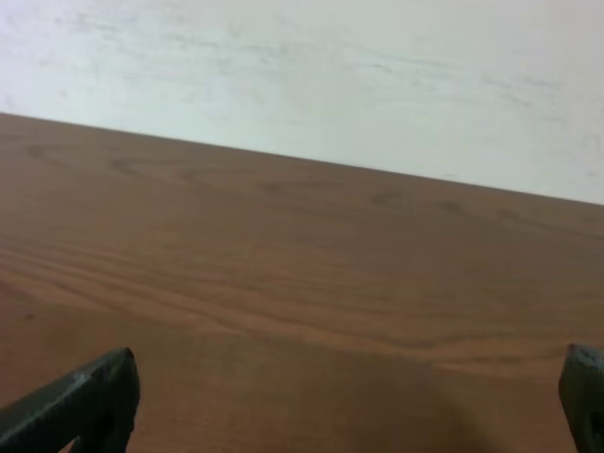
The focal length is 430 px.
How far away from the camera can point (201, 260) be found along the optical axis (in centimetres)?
40.4

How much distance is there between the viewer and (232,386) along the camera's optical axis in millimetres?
290

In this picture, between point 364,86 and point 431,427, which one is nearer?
point 431,427

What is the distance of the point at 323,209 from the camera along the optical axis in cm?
50.0

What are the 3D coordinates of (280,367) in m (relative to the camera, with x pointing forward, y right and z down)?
(0.305, -0.014, 0.099)

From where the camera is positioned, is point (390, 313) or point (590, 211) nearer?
point (390, 313)

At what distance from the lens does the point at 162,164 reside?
56.6cm

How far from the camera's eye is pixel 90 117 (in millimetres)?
658

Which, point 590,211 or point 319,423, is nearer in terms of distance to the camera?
point 319,423

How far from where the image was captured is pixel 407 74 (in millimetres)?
538

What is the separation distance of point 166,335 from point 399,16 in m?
0.439

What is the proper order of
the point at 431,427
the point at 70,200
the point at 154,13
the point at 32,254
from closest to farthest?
the point at 431,427 → the point at 32,254 → the point at 70,200 → the point at 154,13

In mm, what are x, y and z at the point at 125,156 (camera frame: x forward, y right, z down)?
(581, -226, -90)

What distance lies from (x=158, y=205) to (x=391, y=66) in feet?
1.079

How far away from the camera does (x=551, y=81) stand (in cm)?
50.7

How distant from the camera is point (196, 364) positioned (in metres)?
0.304

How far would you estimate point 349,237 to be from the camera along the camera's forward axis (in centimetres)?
45.3

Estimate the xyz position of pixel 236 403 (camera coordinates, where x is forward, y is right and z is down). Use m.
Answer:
(0.279, -0.041, 0.113)

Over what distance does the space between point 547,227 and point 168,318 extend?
17.46 inches

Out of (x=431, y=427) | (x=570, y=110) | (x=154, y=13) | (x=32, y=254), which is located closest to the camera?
(x=431, y=427)

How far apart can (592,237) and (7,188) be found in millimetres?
670

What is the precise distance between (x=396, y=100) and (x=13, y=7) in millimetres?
522

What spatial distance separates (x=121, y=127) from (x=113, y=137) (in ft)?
0.093
